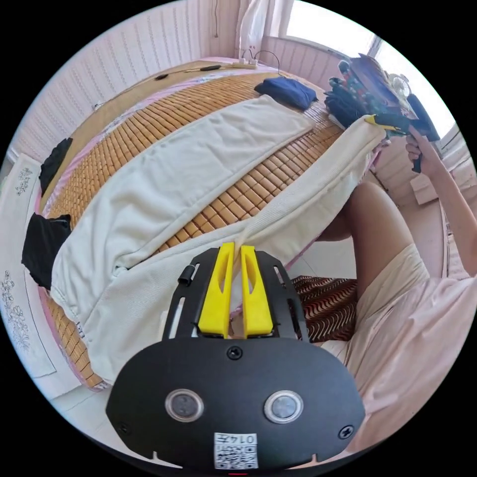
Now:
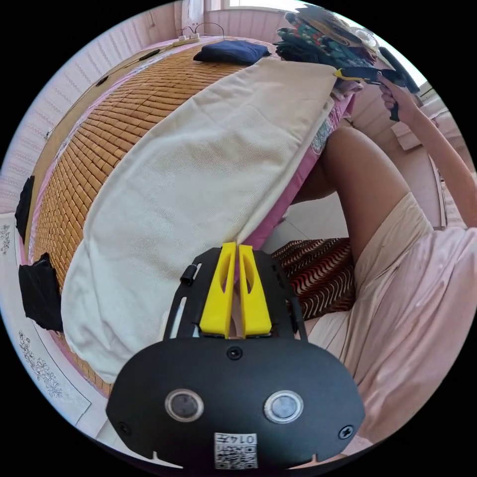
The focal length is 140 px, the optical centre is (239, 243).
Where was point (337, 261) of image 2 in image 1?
[344, 297]
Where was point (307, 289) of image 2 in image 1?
[314, 316]
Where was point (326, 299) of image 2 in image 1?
[330, 326]
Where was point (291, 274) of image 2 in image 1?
[301, 302]
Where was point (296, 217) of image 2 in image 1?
[311, 256]
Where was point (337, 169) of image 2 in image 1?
[355, 217]
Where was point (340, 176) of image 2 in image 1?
[357, 224]
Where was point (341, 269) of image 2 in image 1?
[346, 303]
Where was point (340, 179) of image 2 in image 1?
[356, 225]
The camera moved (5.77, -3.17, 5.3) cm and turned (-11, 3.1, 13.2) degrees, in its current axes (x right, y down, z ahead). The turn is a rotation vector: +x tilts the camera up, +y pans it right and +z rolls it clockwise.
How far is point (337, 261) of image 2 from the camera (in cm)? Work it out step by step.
Same point in image 1: (344, 297)
Lens distortion: too large to triangulate
Estimated depth: about 35.1 cm
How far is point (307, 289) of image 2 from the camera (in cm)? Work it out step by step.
Same point in image 1: (314, 316)
Lens distortion: too large to triangulate
Estimated depth: about 33.8 cm
